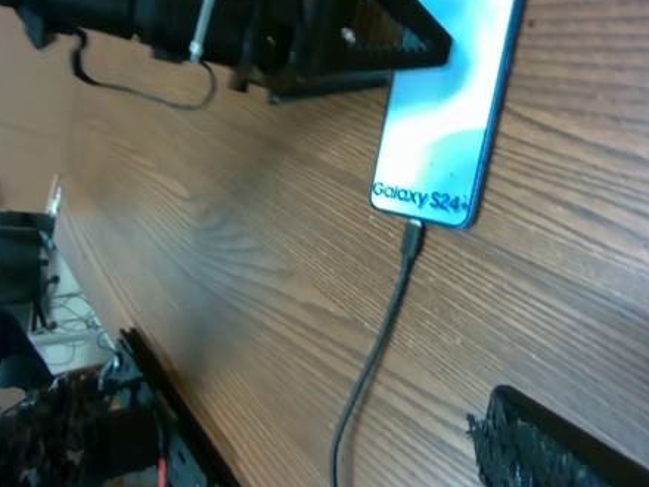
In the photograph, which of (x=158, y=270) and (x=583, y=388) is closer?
(x=583, y=388)

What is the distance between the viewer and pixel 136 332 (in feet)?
1.95

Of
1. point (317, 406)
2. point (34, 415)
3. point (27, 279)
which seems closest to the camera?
point (34, 415)

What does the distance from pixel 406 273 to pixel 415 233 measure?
0.03 m

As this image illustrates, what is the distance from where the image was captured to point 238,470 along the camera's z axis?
0.44m

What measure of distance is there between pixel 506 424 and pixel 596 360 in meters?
0.18

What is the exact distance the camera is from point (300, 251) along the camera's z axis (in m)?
0.38

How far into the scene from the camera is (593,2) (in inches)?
9.38

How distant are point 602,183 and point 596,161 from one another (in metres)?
0.01

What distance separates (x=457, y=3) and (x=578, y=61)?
7.8 cm

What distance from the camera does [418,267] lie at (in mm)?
305

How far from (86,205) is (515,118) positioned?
0.69 m

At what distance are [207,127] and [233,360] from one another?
0.774 feet

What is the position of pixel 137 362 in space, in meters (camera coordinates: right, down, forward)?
(-0.216, 0.138, 0.543)

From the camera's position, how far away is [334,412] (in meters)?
0.35

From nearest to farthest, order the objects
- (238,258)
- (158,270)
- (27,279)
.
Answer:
1. (238,258)
2. (158,270)
3. (27,279)

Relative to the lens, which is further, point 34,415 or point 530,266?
point 530,266

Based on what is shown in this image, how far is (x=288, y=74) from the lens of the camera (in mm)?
230

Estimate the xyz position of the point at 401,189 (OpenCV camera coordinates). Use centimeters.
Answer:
(4.8, -3.4, 30.5)

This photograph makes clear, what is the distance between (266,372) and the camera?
1.346 feet

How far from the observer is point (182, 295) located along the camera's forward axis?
1.696ft

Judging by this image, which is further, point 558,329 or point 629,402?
point 558,329

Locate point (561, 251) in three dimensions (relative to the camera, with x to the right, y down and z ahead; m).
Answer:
(0.118, 0.004, 0.247)
